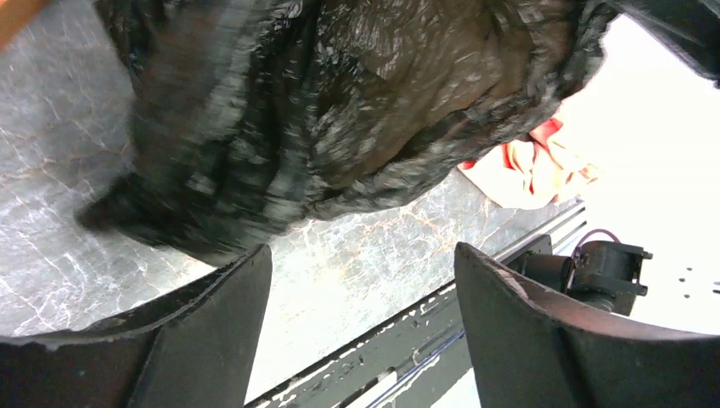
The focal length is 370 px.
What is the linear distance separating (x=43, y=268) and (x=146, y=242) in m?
0.047

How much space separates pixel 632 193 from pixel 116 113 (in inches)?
31.35

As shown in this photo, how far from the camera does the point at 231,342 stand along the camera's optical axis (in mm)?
104

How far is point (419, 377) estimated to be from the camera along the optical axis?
384mm

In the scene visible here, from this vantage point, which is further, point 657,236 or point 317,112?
point 657,236

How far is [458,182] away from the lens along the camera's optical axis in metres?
0.440

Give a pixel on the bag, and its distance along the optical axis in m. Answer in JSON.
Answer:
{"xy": [340, 102], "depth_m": 0.173}

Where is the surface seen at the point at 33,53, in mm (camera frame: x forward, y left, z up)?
(186, 170, 78)

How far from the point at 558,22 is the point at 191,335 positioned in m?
0.213

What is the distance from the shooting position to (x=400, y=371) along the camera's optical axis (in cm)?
36.7

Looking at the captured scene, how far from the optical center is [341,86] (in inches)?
6.72

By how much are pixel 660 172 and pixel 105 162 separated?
0.800 metres

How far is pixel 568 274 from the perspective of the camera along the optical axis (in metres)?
0.484

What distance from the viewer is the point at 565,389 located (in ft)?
0.219

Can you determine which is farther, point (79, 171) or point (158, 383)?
point (79, 171)

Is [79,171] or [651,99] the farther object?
[651,99]

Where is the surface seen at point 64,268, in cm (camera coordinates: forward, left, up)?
(19.4, 16.1, -3.4)

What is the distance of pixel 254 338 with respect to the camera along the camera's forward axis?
0.408ft
